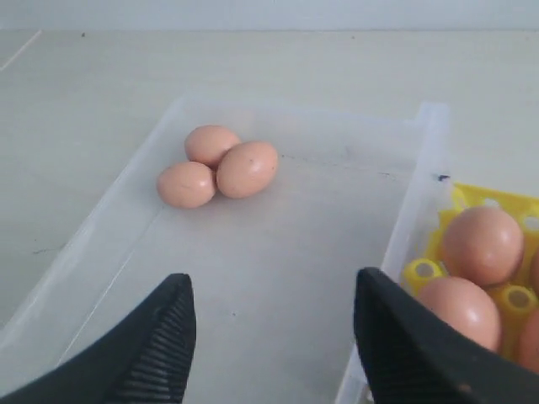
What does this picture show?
Two dark gripper fingers are over a whitish tray with three brown eggs in it, next to a yellow holder with more eggs on a pale surface.
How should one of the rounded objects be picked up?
Gently, with a light grip
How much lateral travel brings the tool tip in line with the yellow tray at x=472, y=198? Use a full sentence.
The left/right displacement of the yellow tray at x=472, y=198 relative to the tool tip is 5.3 inches right.
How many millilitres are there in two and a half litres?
2,500 millilitres
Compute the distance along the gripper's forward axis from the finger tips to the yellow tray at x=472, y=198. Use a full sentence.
Measured along the approach axis, the fingertips are short of the yellow tray at x=472, y=198 by 6.0 inches.
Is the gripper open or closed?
The gripper is open.
